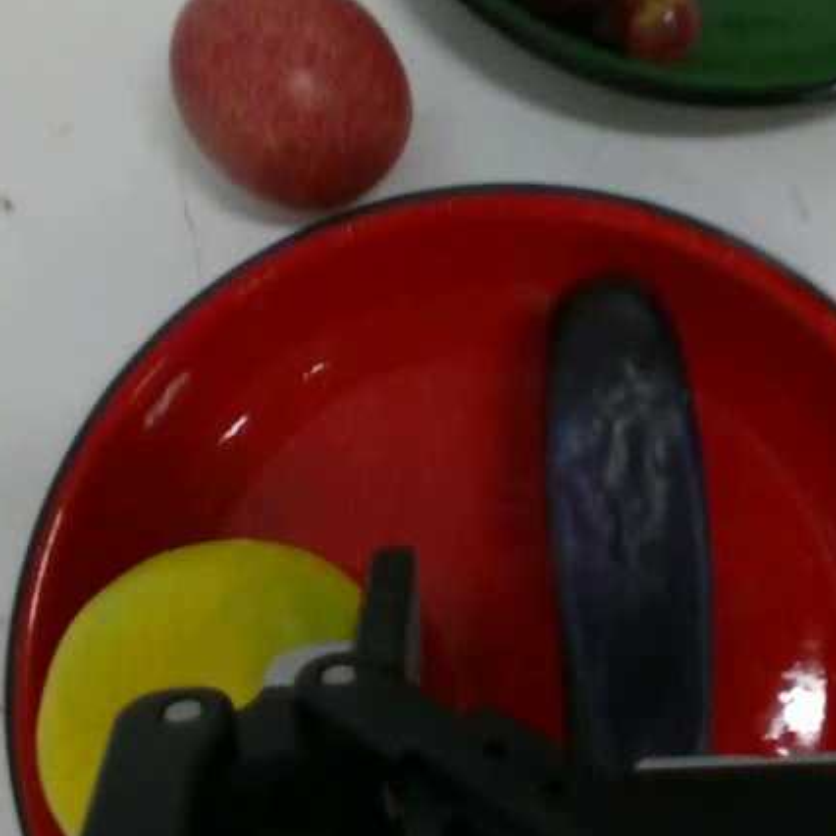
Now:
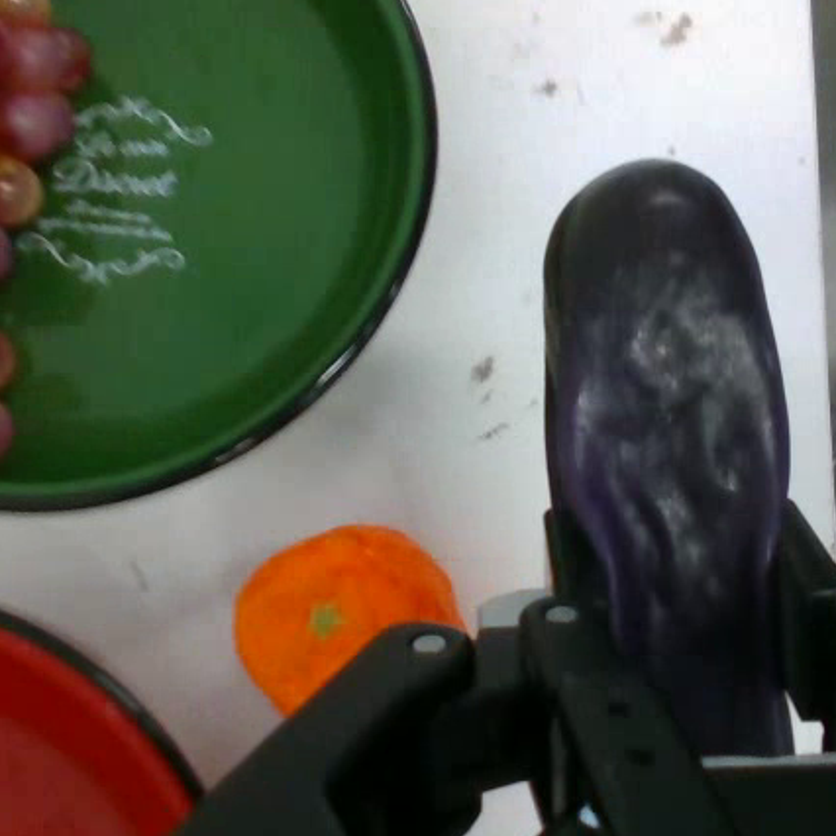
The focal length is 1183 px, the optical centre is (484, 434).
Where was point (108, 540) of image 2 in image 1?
[765, 168]
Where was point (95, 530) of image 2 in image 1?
[749, 157]
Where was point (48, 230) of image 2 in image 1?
out of view
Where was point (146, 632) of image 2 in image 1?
[810, 265]
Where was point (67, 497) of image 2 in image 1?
[767, 96]
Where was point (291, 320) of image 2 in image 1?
out of view
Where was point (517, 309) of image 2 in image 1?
out of view
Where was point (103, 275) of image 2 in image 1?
out of view
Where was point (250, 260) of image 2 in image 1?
out of view
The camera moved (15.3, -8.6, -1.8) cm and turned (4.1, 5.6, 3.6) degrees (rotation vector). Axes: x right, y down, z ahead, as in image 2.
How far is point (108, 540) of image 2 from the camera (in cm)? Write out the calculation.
Same point in image 1: (765, 168)
Lens distortion: small
Corrected for the turn = (765, 168) rotated by (-4.1, -5.6, -3.6) degrees = (628, 247)
Parallax in x = 628 − 108 = 520 px
Pixels from centre = 628 − 484 = 144 px
Depth = (focal length × move right − pixels from centre × move ahead) ÷ parallax = (1183 × 15.3 − 144 × (-1.8)) ÷ 520 = (18099.9 − (-259.2)) ÷ 520 = 18359.1 ÷ 520 = 35.3 cm
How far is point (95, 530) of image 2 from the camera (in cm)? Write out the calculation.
Same point in image 1: (749, 157)
Lens distortion: small
Corrected for the turn = (749, 157) rotated by (-4.1, -5.6, -3.6) degrees = (612, 237)
Parallax in x = 612 − 95 = 517 px
Pixels from centre = 612 − 484 = 128 px
Depth = (focal length × move right − pixels from centre × move ahead) ÷ parallax = (1183 × 15.3 − 128 × (-1.8)) ÷ 517 = (18099.9 − (-230.4)) ÷ 517 = 18330.3 ÷ 517 = 35.5 cm
